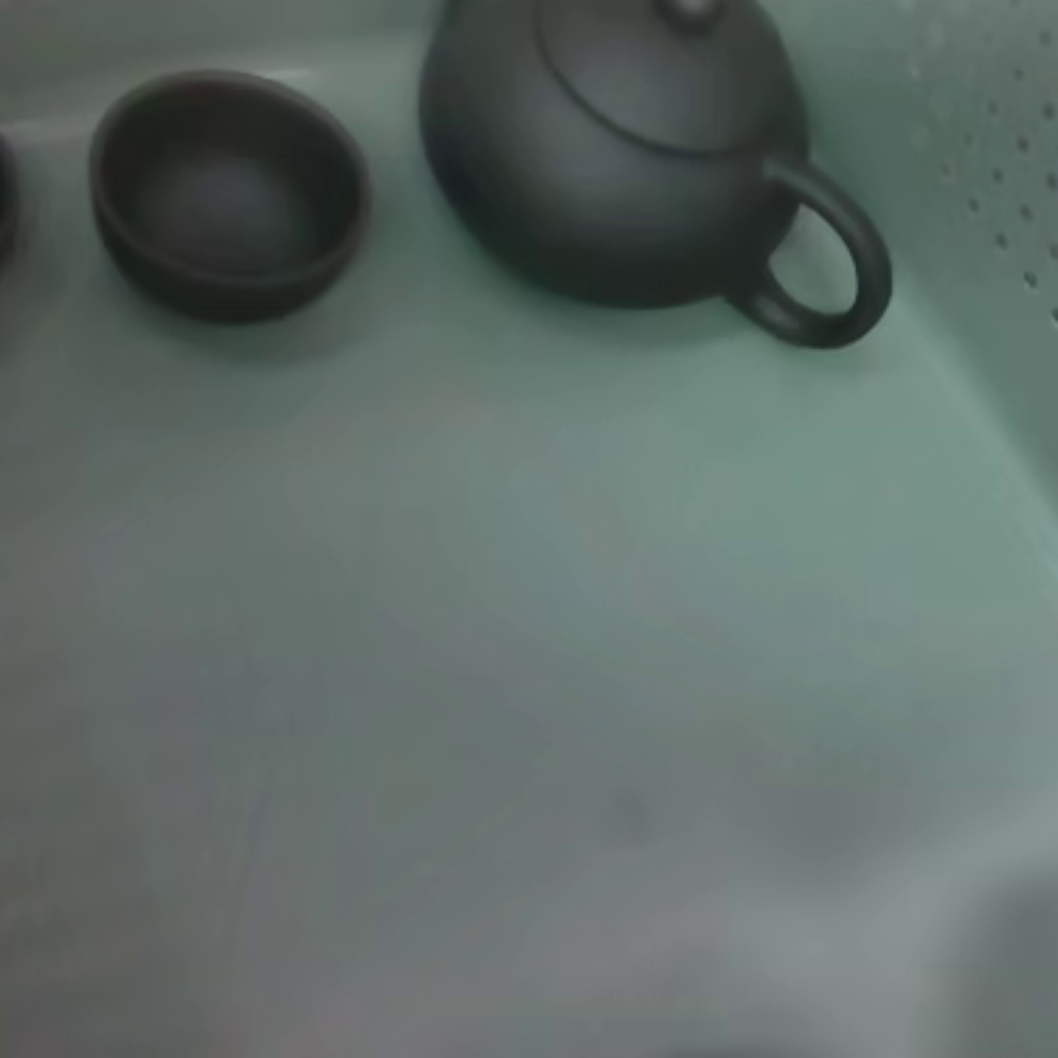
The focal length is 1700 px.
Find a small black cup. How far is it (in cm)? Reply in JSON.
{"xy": [232, 201], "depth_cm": 32.8}
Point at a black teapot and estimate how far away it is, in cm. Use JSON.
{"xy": [612, 102], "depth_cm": 32.9}
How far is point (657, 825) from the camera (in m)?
0.300
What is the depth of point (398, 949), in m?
0.274
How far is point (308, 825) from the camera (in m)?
0.279
